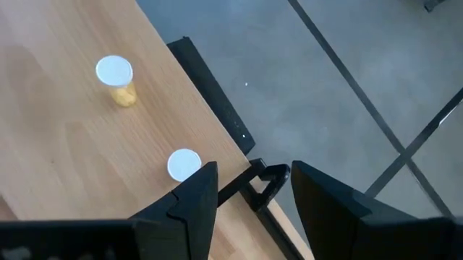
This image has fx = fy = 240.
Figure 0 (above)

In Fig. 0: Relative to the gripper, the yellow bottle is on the left.
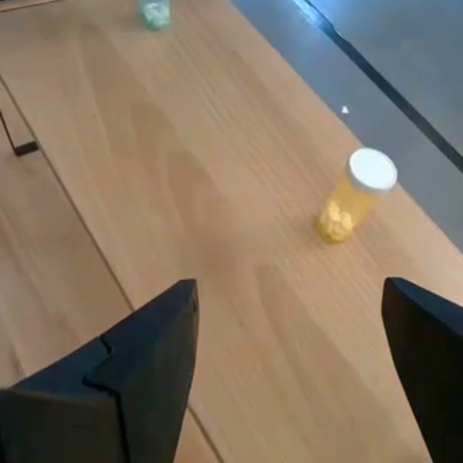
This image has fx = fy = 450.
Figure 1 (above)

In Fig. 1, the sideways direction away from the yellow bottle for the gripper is left.
